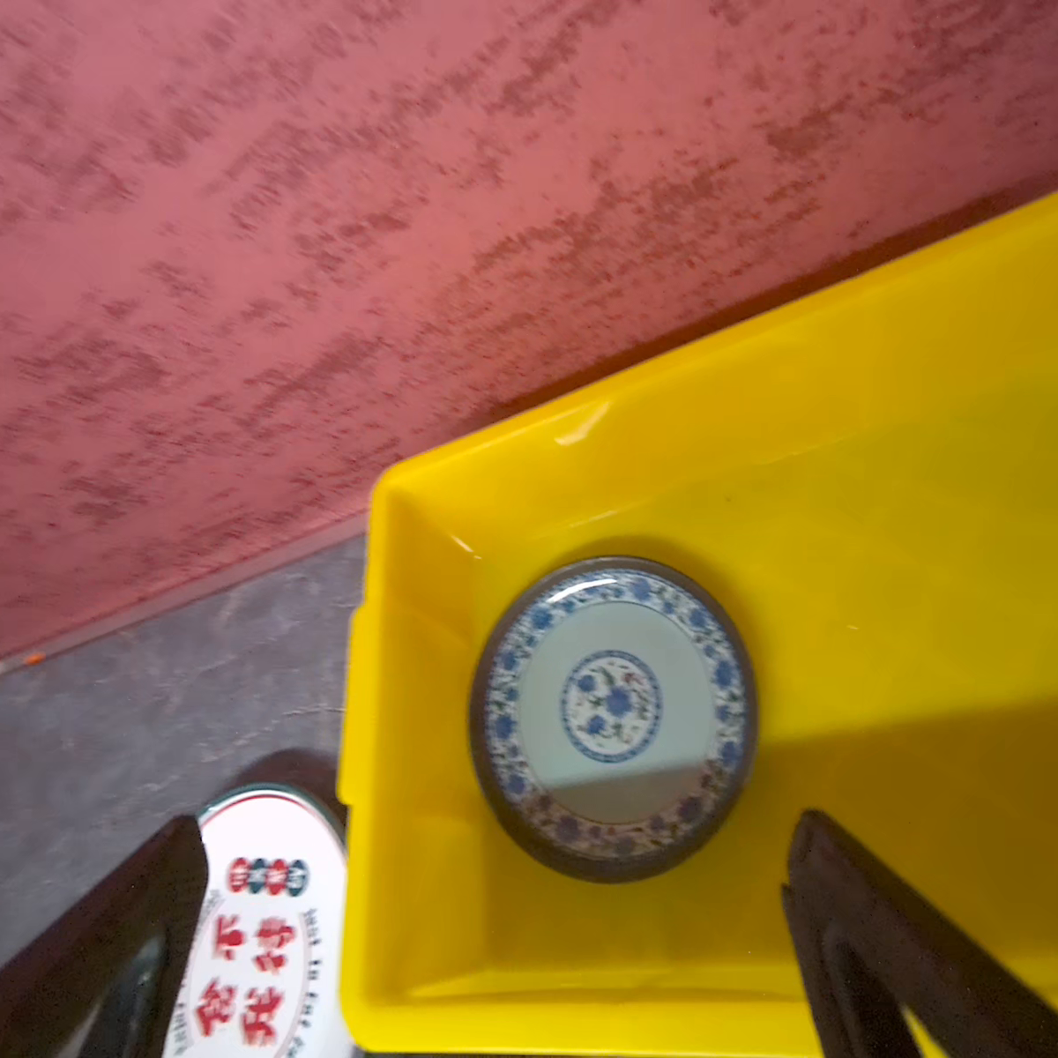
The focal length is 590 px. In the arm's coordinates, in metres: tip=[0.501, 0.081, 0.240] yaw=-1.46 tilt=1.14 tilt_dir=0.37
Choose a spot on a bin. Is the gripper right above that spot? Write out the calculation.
Bin: pixel (842, 393)
Spot straight below the gripper: (731, 909)
Gap right in the image ≈ 0.106 m
Gap up in the image ≈ 0.195 m
Image right, in the arm's axes = (cos(yaw), sin(yaw)) = (cos(-1.46), sin(-1.46)) = (0.111, -0.994)
Image up, in the arm's axes = (-sin(yaw), cos(yaw)) = (0.994, 0.111)
Move = gap right × image right + gap up × image up = 0.106 × (0.111, -0.994) + 0.195 × (0.994, 0.111) = (0.206, -0.084) m
New position = tip + move = (0.501, 0.081) + (0.206, -0.084) = (0.707, -0.003) m
Distance to move = √(0.206² + (-0.084)²) = 0.222 m
Lined up (within 0.02 m)? 0.222 ≥ 0.02, so no
